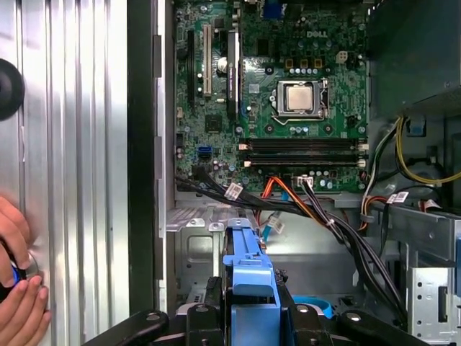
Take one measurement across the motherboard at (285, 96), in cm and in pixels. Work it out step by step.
True size ≈ 24.3 cm
Edge pixels: (176, 96), (366, 96)
Size in pixels = 366 − 176 = 190 px
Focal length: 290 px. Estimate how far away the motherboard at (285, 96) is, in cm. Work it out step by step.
Depth = focal length × true size / size in pixels = 290 × 24.3 / 190 = 37.1 cm
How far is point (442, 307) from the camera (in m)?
0.220
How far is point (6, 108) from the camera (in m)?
0.376
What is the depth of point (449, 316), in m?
0.221
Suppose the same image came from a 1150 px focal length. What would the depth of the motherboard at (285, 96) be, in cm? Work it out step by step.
Depth = focal length × true size / size in pixels = 1150 × 24.3 / 190 = 147.1 cm
